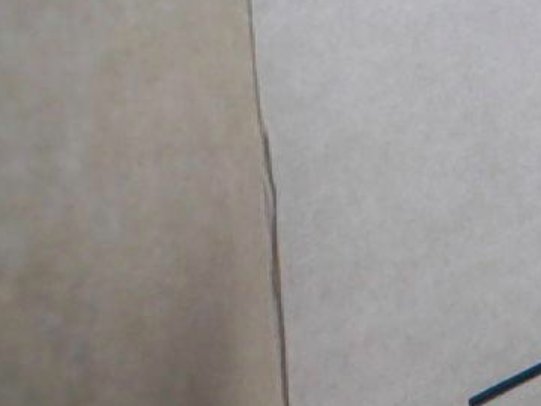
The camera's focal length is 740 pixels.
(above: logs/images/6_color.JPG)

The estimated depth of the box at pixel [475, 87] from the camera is 19.1 centimeters.
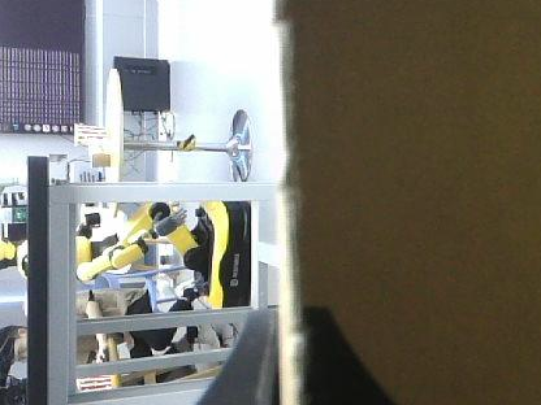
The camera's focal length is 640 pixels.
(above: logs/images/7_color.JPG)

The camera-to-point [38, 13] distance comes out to 517.7 centimeters.
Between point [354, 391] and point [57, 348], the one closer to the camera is point [354, 391].
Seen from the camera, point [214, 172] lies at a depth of 391.7 centimeters.
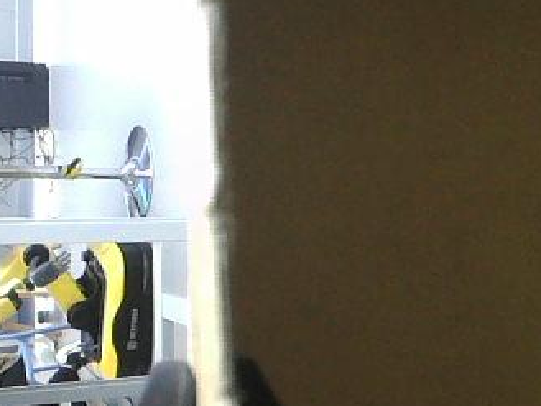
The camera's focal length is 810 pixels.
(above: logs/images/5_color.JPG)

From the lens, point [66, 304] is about 348.3 centimeters away.
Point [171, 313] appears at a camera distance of 283.9 centimeters.
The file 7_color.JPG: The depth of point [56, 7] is 521.4 centimeters.
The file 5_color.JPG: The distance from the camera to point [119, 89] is 370.5 centimeters.
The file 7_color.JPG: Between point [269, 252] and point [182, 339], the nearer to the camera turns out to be point [269, 252].
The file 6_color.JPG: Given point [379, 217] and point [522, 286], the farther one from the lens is point [522, 286].
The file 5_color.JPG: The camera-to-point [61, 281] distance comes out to 348.5 centimeters.
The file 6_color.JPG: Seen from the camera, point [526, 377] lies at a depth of 23.0 centimeters.
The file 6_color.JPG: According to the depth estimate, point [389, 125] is 18.1 centimeters from the camera.
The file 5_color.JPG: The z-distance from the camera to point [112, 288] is 334.1 centimeters.
